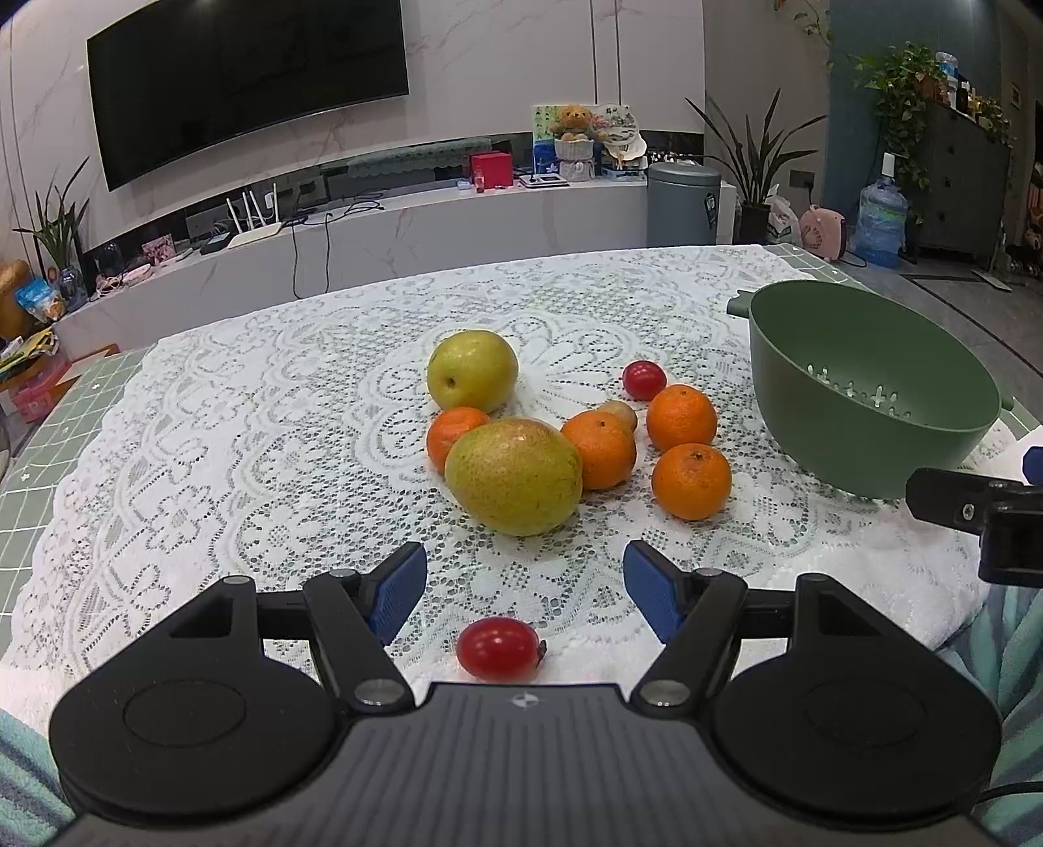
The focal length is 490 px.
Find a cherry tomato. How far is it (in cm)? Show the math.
Position in the image: (644, 380)
Endpoints: (627, 393), (658, 364)
Span in pixels = √((658 - 627)² + (393 - 364)²) = 42 px
True span ≈ 3.1 cm
Depth = focal length · true span / span in pixels = 490 · 3.1 / 42 = 36.2 cm
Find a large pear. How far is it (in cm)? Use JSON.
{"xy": [515, 476], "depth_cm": 22.4}
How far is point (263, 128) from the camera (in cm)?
125.0
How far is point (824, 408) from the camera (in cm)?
22.1
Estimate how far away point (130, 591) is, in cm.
22.7
